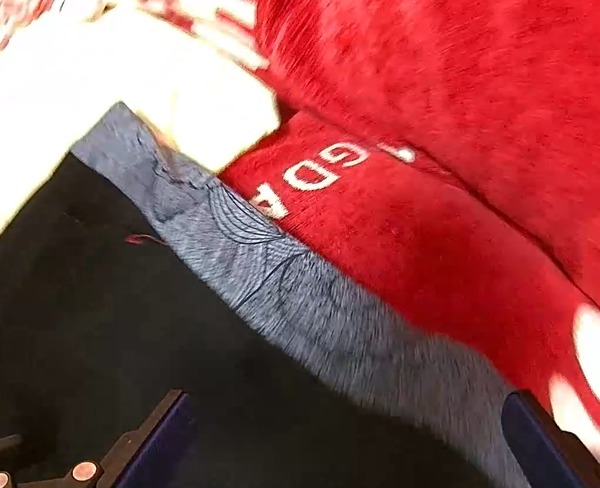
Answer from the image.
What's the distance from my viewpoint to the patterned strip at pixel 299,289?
172 millimetres.
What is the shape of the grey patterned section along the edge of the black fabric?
It is a long, narrow band.
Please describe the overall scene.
A black fabric with a grey patterned border lies against a plush red fabric bearing white characters. A bright, pale area appears at the upper left, and dark parts of what appears to be a gripper are visible at the lower corners.
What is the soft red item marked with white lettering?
It is a plush red fabric, resembling a blanket.
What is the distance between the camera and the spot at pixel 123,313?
164 millimetres.
